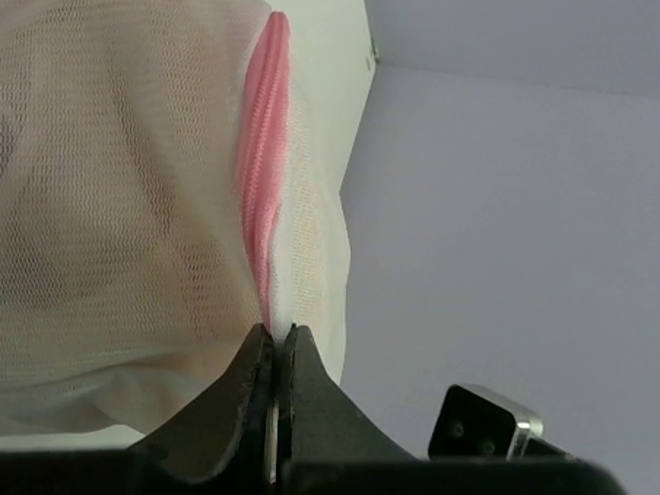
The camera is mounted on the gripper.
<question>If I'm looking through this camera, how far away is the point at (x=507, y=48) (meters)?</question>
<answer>0.807 m</answer>
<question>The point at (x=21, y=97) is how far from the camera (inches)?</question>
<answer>5.5 in</answer>
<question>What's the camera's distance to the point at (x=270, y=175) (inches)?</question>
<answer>5.2 in</answer>
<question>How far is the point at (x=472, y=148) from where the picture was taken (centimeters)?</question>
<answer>85.5 cm</answer>
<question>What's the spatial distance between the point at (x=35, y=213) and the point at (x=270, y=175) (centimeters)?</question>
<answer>5.9 cm</answer>
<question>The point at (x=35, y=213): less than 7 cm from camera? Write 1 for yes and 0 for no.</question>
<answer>0</answer>
